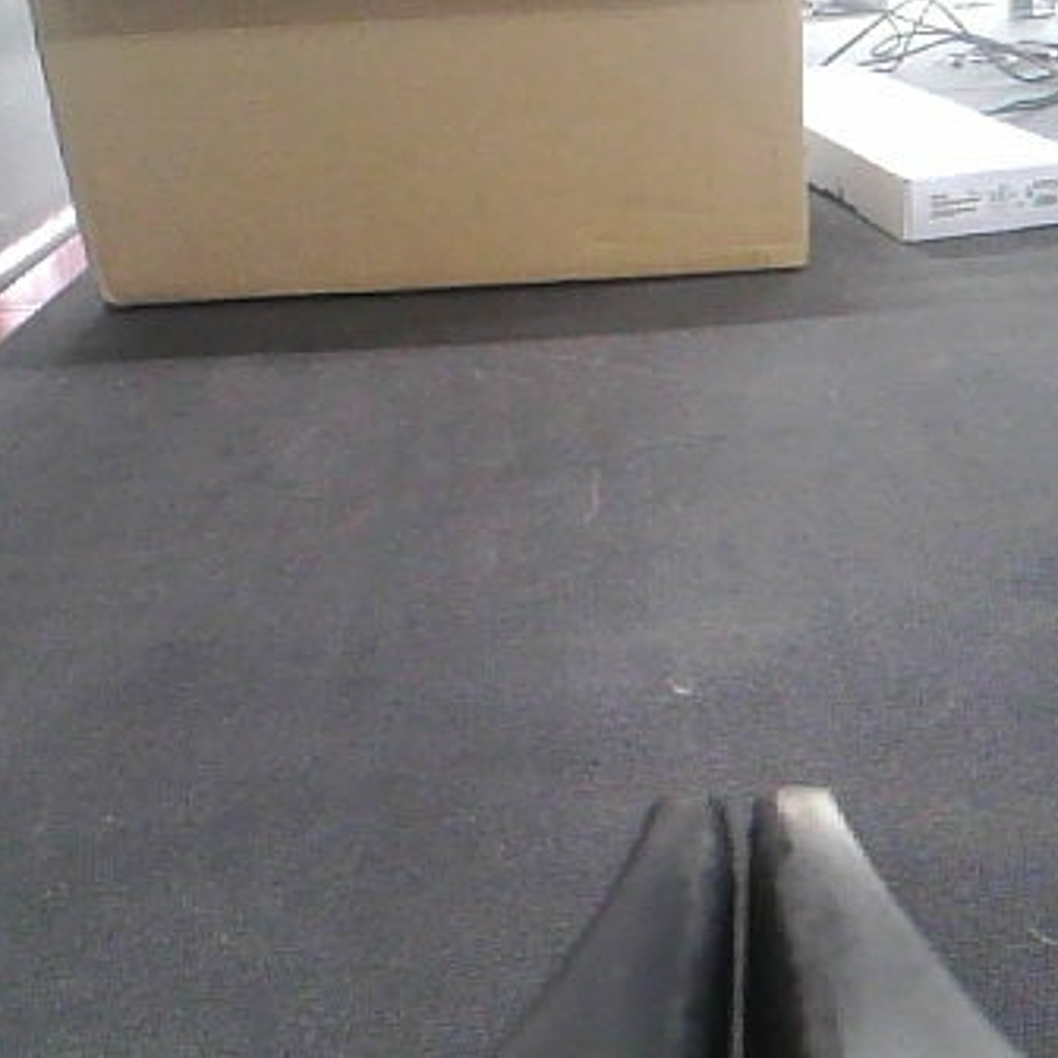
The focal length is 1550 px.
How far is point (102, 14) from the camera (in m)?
0.929
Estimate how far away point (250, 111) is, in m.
0.959
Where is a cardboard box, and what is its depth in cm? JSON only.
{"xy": [414, 73], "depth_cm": 95.7}
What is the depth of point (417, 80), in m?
0.958
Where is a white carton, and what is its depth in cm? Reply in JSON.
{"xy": [946, 159], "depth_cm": 111.4}
